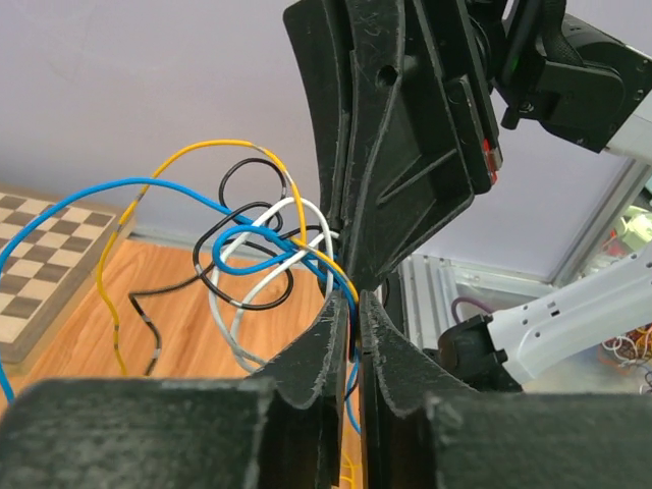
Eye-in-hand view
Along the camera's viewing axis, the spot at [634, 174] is 62.2 cm out.
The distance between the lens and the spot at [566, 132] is 25.9 cm.
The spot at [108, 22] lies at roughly 57.6 cm from the camera.
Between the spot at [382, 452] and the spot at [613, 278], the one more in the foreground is the spot at [382, 452].
